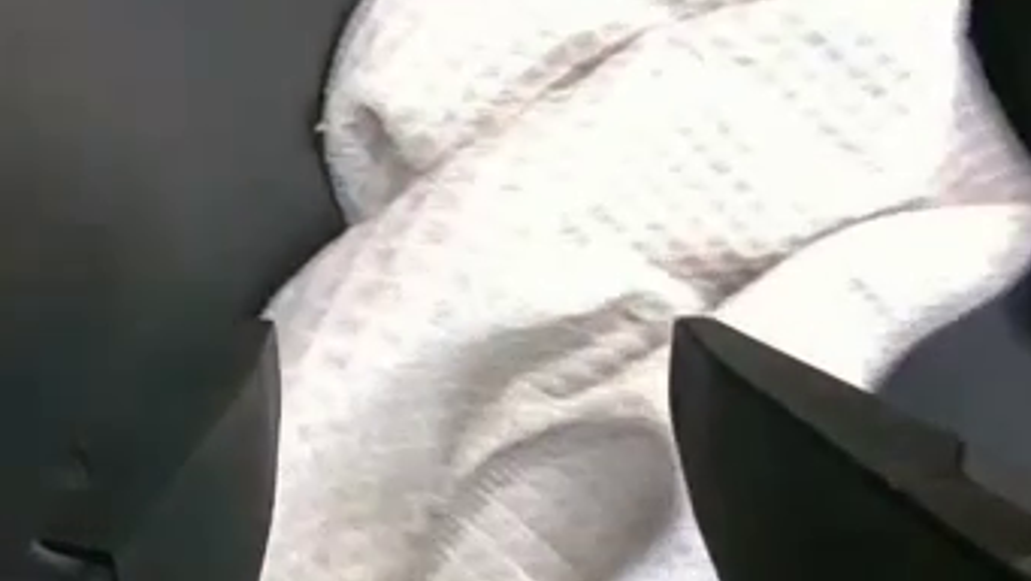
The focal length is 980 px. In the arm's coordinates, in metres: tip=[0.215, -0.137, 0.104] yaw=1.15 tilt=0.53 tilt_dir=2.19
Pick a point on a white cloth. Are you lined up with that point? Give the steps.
White cloth: pixel (657, 137)
Spot straight below the gripper: (332, 330)
Offset right in the picture ~ 0.068 m
Offset up in the picture ~ 0.038 m
Picture right, in the arm's axes = (cos(yaw), sin(yaw)) = (cos(1.15), sin(1.15)) = (0.408, 0.913)
Picture up, in the arm's axes = (-sin(yaw), cos(yaw)) = (-0.913, 0.408)
Move = offset right * picture right + offset up * picture up = 0.068 * (0.408, 0.913) + 0.038 * (-0.913, 0.408) = (-0.007, 0.078) m
New position = tip + move = (0.215, -0.137) + (-0.007, 0.078) = (0.208, -0.059) m
Distance to move = sqrt((-0.007)**2 + 0.078**2) = 0.078 m
Lined up (within 0.02 m)? 0.078 >= 0.02, so no
